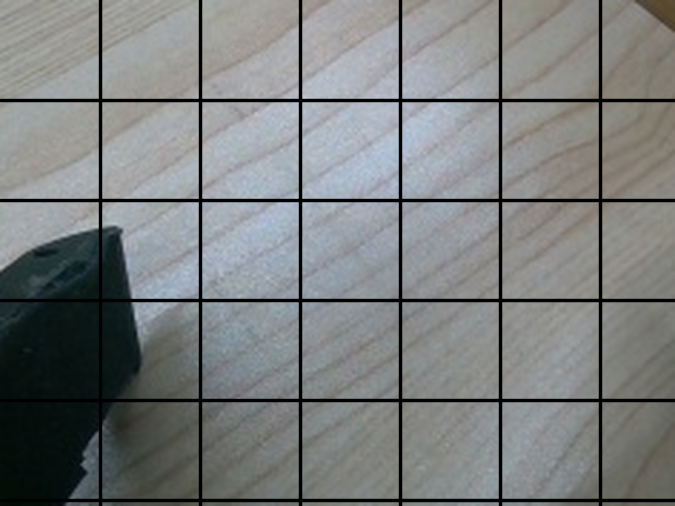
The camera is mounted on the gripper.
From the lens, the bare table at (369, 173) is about 4 inches away.
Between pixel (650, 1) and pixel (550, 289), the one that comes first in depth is pixel (550, 289).
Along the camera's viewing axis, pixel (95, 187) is 4 inches out.
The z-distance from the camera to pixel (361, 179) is 4 inches.
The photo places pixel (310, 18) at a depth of 5 inches.
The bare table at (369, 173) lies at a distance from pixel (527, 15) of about 2 inches.
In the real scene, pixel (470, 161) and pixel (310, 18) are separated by 2 inches, point to point.
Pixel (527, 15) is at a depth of 5 inches.
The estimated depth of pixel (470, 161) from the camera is 4 inches.
